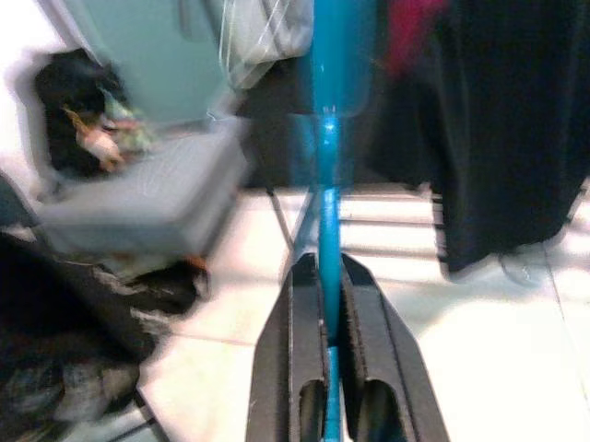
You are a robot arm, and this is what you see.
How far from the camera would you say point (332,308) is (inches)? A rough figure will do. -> 3 in
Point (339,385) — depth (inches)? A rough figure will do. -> 3 in
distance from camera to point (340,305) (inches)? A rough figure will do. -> 3 in
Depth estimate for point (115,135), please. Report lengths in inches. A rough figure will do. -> 43 in
